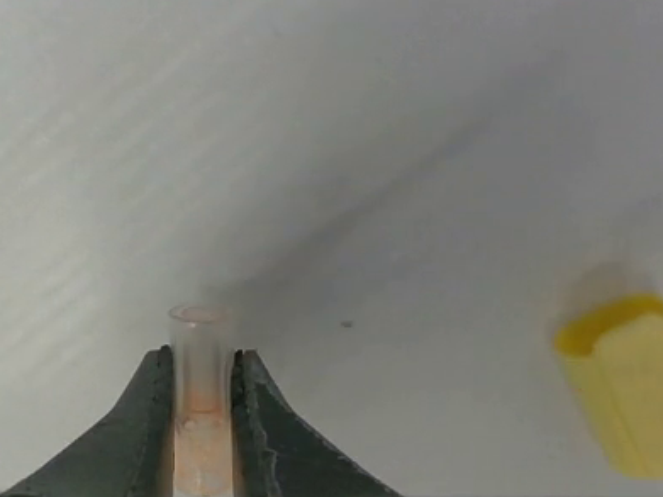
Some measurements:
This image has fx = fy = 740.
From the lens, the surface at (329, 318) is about 16 cm away.
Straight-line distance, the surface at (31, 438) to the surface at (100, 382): 2 cm.
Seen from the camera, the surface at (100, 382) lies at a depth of 16 cm.
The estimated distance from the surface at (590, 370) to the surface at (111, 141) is 11 cm.
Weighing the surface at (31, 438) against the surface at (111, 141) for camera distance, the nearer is the surface at (111, 141).
